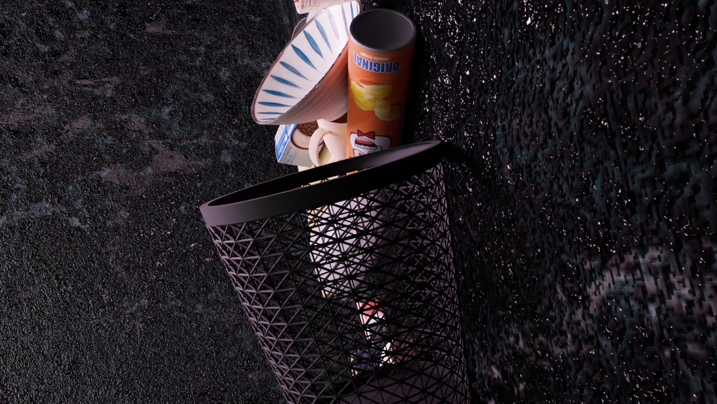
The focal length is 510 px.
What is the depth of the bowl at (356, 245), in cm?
61.9
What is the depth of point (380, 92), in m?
0.522
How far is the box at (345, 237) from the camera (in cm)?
78.1
